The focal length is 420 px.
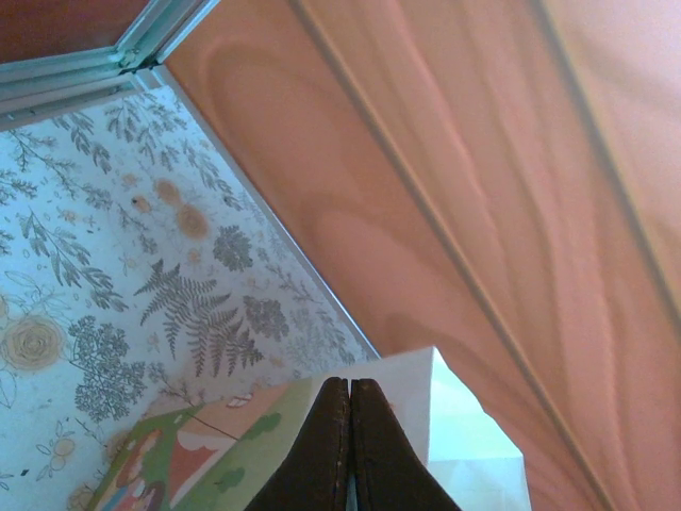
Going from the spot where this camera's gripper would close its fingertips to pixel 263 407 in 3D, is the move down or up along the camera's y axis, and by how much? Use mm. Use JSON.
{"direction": "down", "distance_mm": 57}

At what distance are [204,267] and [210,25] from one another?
296 millimetres

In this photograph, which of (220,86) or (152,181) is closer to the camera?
(152,181)

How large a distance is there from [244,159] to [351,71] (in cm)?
19.5

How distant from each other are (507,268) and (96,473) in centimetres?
48.9

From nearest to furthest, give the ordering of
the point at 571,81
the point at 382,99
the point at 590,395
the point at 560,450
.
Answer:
1. the point at 571,81
2. the point at 382,99
3. the point at 590,395
4. the point at 560,450

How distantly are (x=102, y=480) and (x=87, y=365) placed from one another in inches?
3.33

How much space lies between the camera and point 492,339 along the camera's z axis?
2.009 feet

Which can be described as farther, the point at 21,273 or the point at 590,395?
the point at 590,395

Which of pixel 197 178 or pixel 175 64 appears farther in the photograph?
pixel 175 64

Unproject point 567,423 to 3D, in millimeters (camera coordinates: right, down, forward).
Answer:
(359, 267, 652)

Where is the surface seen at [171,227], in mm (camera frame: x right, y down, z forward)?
(-177, -28, 432)

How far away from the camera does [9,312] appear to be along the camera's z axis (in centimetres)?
29.3

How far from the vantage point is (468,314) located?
0.60 metres

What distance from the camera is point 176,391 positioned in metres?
0.37

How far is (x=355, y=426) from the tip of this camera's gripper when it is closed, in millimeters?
25

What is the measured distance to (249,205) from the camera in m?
0.54

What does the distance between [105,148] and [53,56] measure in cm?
13.2

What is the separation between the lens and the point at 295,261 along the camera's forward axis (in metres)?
0.57

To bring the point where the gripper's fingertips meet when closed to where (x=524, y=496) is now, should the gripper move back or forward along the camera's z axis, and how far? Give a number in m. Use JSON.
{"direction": "forward", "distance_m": 0.137}

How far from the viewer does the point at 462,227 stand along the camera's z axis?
21.11 inches

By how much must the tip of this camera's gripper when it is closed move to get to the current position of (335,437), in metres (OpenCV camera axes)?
(-0.003, -0.004, -0.029)

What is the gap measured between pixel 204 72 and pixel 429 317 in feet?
1.51

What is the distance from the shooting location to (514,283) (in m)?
0.56

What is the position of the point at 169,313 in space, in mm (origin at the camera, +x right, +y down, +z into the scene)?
(-163, 56, 394)

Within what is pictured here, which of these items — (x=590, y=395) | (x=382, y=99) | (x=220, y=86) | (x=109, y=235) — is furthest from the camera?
(x=590, y=395)

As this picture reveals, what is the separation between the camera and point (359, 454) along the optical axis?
63 mm
